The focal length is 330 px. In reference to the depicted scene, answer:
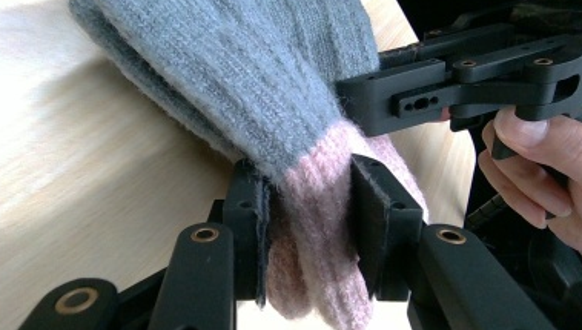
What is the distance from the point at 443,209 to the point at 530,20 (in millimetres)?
142

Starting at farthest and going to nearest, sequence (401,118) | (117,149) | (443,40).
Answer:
(443,40) → (401,118) → (117,149)

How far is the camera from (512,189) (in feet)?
0.618

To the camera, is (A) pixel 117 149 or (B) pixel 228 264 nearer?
(B) pixel 228 264

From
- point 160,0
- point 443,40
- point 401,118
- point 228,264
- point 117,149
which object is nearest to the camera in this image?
point 228,264

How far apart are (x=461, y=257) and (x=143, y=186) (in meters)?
0.091

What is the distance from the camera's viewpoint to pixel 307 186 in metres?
0.088

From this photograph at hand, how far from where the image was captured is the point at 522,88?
0.116 metres

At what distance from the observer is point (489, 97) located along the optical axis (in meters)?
0.124

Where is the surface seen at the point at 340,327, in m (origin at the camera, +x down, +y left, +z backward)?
(0.046, -0.014, -0.095)

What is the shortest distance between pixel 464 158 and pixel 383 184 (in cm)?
27.0

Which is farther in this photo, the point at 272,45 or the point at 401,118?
the point at 401,118

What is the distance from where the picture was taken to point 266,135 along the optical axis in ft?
0.279

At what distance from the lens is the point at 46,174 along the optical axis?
0.089 metres

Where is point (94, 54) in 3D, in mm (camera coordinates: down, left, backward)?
(-36, 65, -106)

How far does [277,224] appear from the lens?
9.3cm

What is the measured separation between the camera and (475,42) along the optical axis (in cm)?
15.6

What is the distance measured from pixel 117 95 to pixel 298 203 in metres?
0.071

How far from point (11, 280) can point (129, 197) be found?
0.115ft

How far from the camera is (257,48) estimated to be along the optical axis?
0.299 ft

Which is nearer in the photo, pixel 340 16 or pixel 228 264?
pixel 228 264

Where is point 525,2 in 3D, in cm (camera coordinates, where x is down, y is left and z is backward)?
(-7.9, -11.4, -16.5)
